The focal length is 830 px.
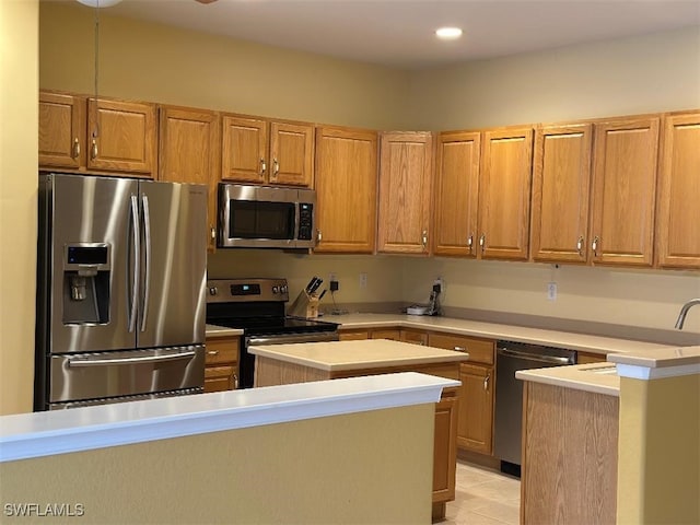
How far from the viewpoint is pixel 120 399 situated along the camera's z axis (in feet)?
14.2

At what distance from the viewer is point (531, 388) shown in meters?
3.54

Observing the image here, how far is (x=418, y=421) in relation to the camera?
2385mm

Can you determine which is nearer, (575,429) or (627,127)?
(575,429)

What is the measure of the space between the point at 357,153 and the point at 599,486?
314 centimetres

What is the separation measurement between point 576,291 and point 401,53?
6.65 feet

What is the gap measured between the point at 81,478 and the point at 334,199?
4025 mm

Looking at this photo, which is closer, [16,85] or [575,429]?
[575,429]

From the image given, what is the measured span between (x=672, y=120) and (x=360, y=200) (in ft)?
7.04

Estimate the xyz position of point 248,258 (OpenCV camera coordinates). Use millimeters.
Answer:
(-687, -26, 5602)

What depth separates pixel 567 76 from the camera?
536 cm

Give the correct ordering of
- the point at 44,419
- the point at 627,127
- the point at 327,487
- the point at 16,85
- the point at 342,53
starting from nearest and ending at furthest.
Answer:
the point at 44,419 < the point at 327,487 < the point at 16,85 < the point at 627,127 < the point at 342,53

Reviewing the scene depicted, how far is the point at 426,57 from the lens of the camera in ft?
19.2

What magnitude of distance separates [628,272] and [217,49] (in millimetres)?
2976

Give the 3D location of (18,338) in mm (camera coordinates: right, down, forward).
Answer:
(-1608, 368, 4000)

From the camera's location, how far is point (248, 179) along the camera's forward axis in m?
5.19

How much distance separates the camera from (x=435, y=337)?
5449mm

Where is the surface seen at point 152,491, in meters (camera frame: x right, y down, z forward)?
(-0.45, 0.52, 1.87)

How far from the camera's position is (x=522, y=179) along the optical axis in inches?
207

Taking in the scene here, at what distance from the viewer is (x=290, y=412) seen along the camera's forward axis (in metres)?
2.08

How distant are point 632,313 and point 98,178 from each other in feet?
10.5

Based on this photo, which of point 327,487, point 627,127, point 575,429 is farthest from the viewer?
point 627,127

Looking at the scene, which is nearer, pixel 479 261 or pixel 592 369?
pixel 592 369
